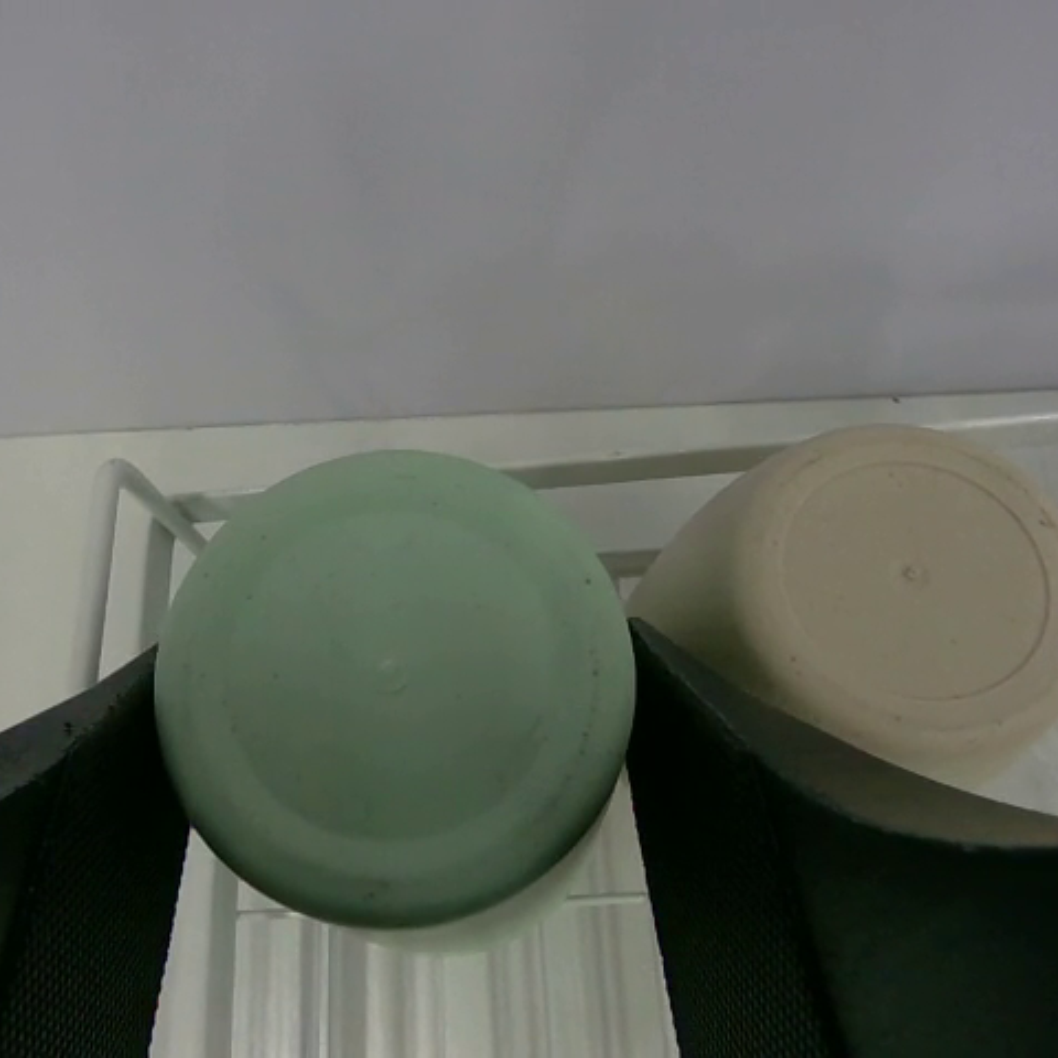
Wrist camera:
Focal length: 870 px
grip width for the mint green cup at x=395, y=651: 5.9 centimeters
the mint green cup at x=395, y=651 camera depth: 10.5 centimeters
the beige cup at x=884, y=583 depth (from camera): 12.7 centimeters
